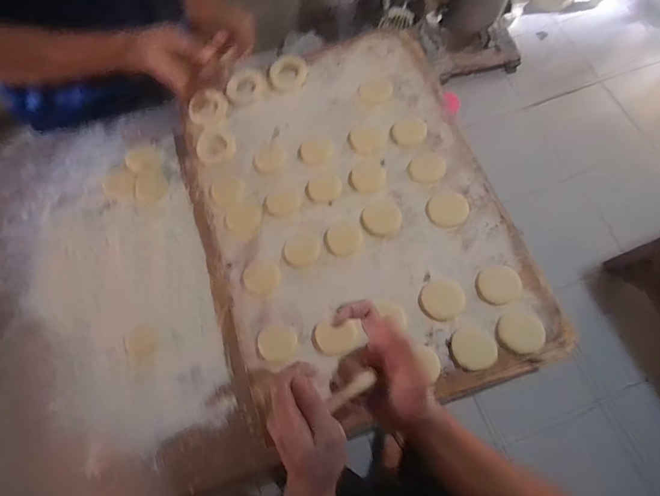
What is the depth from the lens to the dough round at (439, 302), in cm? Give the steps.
Edges: (418, 299), (465, 299)
Real size parallel to the image plane ≈ 6.4 cm
Apparent size = 465 - 418 = 47 px
Focal length ≈ 380 px
Depth = focal length × real size / apparent size = 380 × 6.4 / 47 = 51.7 cm
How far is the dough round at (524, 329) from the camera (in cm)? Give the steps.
Edges: (496, 331), (545, 332)
Real size parallel to the image plane ≈ 6.3 cm
Apparent size = √((545 - 496)² + (332 - 331)²) = 49 px
Depth = focal length × real size / apparent size = 380 × 6.3 / 49 = 48.9 cm
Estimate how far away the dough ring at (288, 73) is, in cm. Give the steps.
Edges: (268, 73), (307, 73)
Real size parallel to the image plane ≈ 6.9 cm
Apparent size = 307 - 268 = 39 px
Depth = focal length × real size / apparent size = 380 × 6.9 / 39 = 67.2 cm
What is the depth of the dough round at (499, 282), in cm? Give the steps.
Edges: (475, 285), (522, 285)
Real size parallel to the image plane ≈ 6.4 cm
Apparent size = 522 - 475 = 47 px
Depth = focal length × real size / apparent size = 380 × 6.4 / 47 = 51.7 cm
